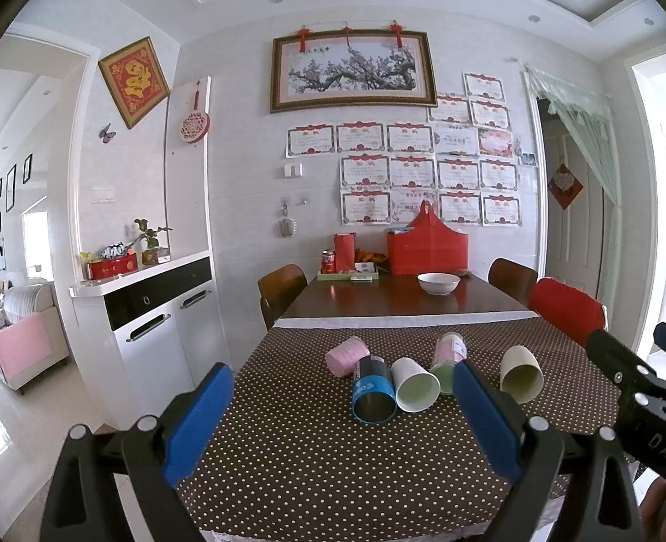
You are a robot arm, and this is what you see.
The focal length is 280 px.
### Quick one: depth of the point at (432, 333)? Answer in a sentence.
The camera is 685 mm from the point at (432, 333).

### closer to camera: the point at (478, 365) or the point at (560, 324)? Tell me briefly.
The point at (478, 365), I think.

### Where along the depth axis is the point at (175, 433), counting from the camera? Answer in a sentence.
The depth is 63 mm.

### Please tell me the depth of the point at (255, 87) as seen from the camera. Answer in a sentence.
It's 1458 mm away.

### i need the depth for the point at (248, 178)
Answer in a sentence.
The camera is 1582 mm from the point at (248, 178).

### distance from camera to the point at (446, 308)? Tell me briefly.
Depth: 863 mm.

